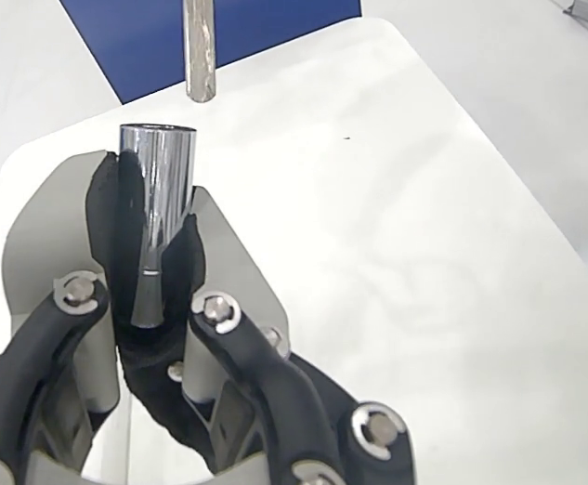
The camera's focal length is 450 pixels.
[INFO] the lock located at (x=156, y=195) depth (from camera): 4 inches.
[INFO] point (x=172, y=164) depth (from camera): 4 inches.
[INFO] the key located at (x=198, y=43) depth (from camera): 4 inches.
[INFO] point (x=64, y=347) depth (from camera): 3 inches.
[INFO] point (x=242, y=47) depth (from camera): 27 inches.
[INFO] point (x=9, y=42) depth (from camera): 84 inches.
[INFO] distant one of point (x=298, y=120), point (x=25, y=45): Point (x=25, y=45).
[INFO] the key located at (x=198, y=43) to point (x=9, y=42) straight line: 109 inches.
